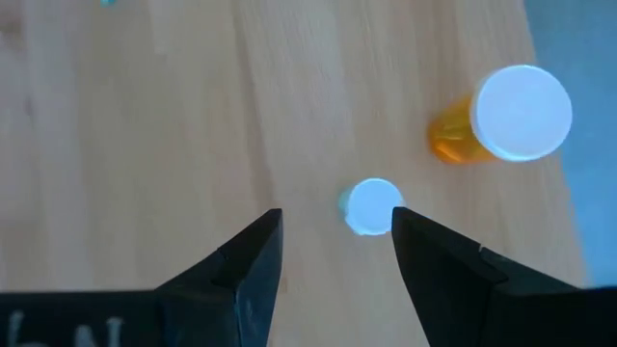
I want to know how far the larger orange bottle located at (x=501, y=120) is from the camera.
(A) 0.139 metres (B) 0.079 metres (C) 0.435 metres (D) 0.246 metres
(A)
Please report the distance between the lens and the spot at pixel (x=123, y=211).
(A) 0.138 metres (B) 0.218 metres (C) 0.345 metres
(C)
what's the real distance the larger orange bottle located at (x=501, y=120) to the small green bottle located at (x=368, y=206)
(A) 0.120 metres (B) 0.200 metres (C) 0.072 metres
(C)
Find the depth of the small green bottle located at (x=368, y=206).
(A) 0.221 metres (B) 0.141 metres
(B)
In three-dimensional space, how far apart are the spot at pixel (x=348, y=164) and the spot at pixel (x=97, y=15)?
(A) 0.221 metres (B) 0.135 metres (C) 0.362 metres
(C)
depth from camera for the spot at pixel (x=97, y=15)
(A) 0.211 metres (B) 0.361 metres (C) 0.072 metres (D) 0.123 metres
(B)
What's the distance to the spot at pixel (x=136, y=267) from the camera position?
(A) 0.340 metres (B) 0.213 metres
(A)
how far away is the spot at pixel (x=403, y=293) from the camera in this shot
(A) 0.104 metres (B) 0.374 metres (C) 0.197 metres
(C)
